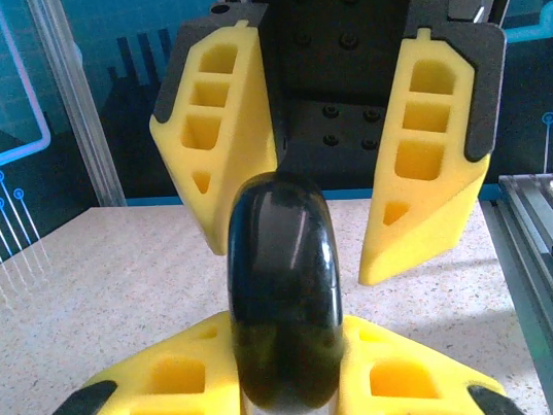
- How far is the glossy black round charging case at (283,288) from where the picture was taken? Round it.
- 6 cm
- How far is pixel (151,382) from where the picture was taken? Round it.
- 7 cm
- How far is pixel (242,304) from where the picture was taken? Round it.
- 6 cm
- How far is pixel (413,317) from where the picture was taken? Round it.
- 36 cm
